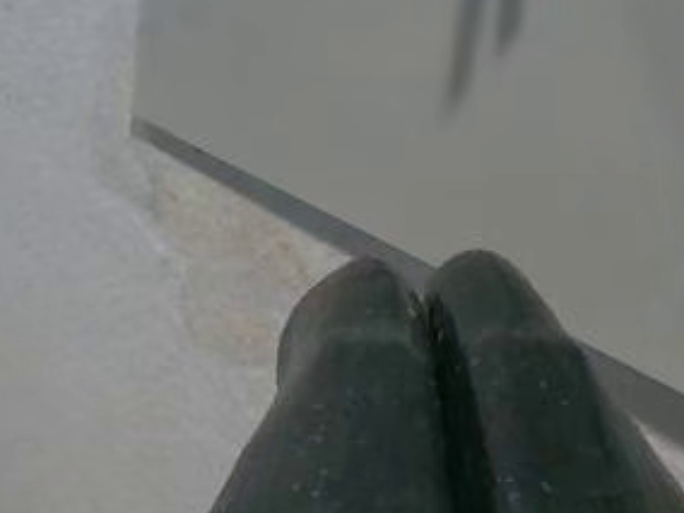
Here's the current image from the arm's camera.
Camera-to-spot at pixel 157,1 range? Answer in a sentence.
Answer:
The distance from the camera to the spot at pixel 157,1 is 9.8 inches.
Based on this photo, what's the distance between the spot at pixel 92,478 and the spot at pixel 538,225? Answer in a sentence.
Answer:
The vector from the spot at pixel 92,478 to the spot at pixel 538,225 has a length of 8.6 inches.
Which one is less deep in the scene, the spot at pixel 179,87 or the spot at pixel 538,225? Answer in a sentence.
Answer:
Comparing how far the spot at pixel 179,87 and the spot at pixel 538,225 are from the camera, the nearer is the spot at pixel 538,225.
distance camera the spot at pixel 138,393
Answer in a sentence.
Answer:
The z-distance from the camera to the spot at pixel 138,393 is 12.0 inches.
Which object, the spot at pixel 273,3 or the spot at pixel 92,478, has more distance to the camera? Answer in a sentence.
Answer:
Checking the spot at pixel 273,3 against the spot at pixel 92,478, the farther from the camera turns out to be the spot at pixel 92,478.
